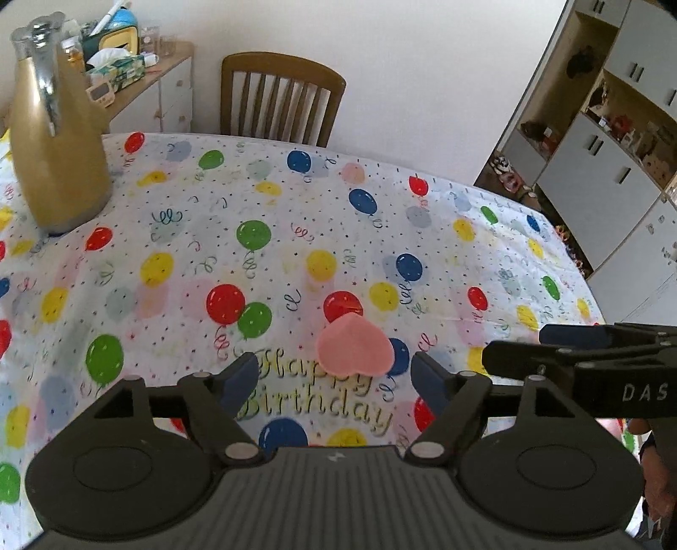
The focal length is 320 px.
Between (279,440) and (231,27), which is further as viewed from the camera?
(231,27)

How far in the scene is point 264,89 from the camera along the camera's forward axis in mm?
979

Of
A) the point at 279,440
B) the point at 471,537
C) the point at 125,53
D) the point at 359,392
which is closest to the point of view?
the point at 471,537

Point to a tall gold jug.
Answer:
(55, 160)

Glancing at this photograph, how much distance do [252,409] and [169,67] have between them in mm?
955

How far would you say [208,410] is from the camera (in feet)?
0.242

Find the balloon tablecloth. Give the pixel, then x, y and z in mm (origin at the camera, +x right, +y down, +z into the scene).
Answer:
[295,236], at (-50, -58, 399)

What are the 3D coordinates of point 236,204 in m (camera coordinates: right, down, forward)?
(-0.134, -0.106, 0.408)

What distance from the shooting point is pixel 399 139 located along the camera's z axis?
1198 mm

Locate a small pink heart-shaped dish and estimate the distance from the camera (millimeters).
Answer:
(354, 350), 302 millimeters

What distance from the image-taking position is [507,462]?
5.0cm

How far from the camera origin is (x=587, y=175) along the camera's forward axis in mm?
1708

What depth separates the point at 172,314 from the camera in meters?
0.294

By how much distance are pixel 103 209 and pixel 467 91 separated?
125.4 centimetres

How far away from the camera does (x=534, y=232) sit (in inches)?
22.48

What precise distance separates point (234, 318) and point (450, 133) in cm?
123.7

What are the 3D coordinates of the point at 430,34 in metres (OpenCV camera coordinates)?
(0.338, -0.876, 0.830)

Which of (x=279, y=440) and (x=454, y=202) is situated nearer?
(x=279, y=440)

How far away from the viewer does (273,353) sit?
297 mm

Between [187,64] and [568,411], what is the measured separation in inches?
47.61

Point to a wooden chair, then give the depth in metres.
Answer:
[279, 101], 1.014 metres
